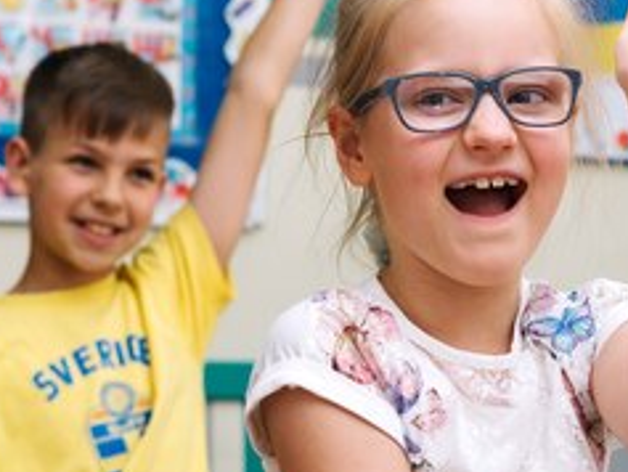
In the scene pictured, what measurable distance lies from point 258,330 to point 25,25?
2.26 ft

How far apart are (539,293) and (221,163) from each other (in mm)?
1279

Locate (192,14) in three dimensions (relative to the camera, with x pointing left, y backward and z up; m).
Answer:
(0.22, -3.65, 0.41)

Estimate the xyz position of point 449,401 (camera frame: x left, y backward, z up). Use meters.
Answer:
(-0.11, -1.58, -0.13)

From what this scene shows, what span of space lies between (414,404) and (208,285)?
143cm

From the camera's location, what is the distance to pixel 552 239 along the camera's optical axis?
3.80m

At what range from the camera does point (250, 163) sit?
2.96 meters

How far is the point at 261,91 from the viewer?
9.39ft

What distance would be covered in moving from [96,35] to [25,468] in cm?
113

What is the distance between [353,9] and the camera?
69.1 inches

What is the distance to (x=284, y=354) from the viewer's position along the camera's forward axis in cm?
157

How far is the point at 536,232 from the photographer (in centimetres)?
165

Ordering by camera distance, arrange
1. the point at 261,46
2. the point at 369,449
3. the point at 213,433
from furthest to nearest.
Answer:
1. the point at 213,433
2. the point at 261,46
3. the point at 369,449

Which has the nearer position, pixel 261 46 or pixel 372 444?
pixel 372 444

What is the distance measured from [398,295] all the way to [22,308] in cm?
125

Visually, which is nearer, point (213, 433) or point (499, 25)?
point (499, 25)

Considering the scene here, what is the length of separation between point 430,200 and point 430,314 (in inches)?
3.8

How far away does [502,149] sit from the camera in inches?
64.7

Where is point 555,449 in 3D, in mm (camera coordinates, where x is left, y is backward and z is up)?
(-196, -1601, -174)

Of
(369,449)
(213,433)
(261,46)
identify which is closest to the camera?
(369,449)

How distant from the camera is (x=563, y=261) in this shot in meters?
3.83

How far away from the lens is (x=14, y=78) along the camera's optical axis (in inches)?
140

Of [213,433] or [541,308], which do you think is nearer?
[541,308]
